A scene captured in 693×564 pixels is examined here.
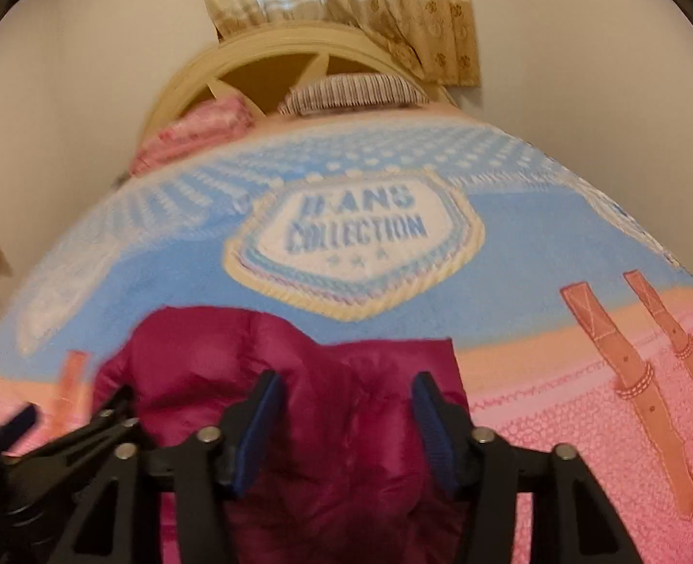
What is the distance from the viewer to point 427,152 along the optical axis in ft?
1.926

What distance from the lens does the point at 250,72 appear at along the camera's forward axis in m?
1.227

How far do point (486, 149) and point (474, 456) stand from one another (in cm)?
70.9

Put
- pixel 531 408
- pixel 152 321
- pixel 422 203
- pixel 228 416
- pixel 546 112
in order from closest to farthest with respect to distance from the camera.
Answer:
pixel 228 416, pixel 152 321, pixel 531 408, pixel 422 203, pixel 546 112

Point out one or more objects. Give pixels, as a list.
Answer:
- magenta puffer jacket (333, 407)

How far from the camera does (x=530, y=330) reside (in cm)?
21.9

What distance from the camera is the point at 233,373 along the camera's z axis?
0.110m

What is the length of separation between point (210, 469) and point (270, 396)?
0.125 feet

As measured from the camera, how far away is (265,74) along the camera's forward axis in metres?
1.246

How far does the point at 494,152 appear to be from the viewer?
584mm

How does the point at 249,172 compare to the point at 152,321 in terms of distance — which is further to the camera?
the point at 249,172

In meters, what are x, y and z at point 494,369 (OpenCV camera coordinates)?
(0.112, 0.065, 0.198)

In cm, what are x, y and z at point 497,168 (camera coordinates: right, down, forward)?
(29.7, -22.9, 50.2)

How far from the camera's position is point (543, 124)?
1.362 meters

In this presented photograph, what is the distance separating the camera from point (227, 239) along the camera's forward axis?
38.8 cm

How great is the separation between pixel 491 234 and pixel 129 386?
1.256ft

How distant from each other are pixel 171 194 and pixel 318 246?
519mm
